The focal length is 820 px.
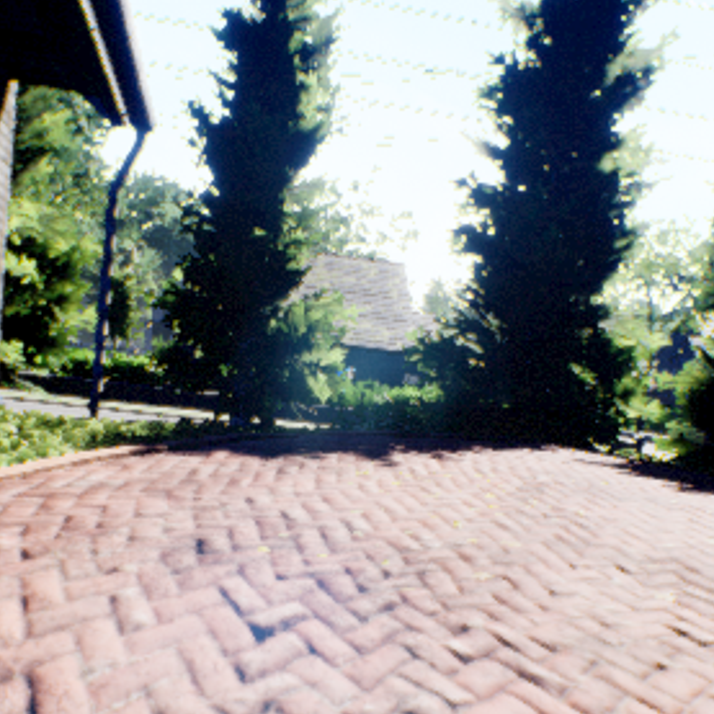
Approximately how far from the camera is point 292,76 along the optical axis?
14972mm

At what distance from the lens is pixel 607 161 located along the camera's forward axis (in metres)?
16.0

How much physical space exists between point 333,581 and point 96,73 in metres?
5.14

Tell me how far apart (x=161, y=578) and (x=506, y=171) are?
14707mm

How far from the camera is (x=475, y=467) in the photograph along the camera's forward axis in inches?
328

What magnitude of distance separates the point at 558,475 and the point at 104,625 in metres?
6.32

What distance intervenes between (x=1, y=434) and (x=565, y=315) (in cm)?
1120

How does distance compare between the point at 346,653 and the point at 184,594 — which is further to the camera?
the point at 184,594

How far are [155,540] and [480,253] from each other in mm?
12457

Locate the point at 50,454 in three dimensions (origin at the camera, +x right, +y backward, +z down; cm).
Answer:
(-257, -671, 83)

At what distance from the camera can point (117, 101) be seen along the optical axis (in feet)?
26.3

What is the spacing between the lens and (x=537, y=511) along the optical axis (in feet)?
21.0

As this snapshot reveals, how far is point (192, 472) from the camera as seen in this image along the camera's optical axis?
6.47 meters

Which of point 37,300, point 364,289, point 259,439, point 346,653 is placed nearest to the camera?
point 346,653

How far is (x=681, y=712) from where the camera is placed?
2.92 metres

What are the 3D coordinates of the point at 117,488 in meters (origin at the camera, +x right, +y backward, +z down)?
(-1.68, -5.60, 0.93)

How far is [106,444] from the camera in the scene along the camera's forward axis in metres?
7.59

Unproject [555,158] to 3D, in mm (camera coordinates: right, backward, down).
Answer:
(3813, -16924, -3736)

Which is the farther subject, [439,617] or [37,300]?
[37,300]

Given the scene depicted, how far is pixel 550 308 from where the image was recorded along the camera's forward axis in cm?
1586

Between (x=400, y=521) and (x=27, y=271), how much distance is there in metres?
10.2

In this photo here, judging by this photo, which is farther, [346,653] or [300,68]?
[300,68]

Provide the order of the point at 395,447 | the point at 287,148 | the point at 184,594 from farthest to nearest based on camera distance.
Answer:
the point at 287,148 > the point at 395,447 > the point at 184,594
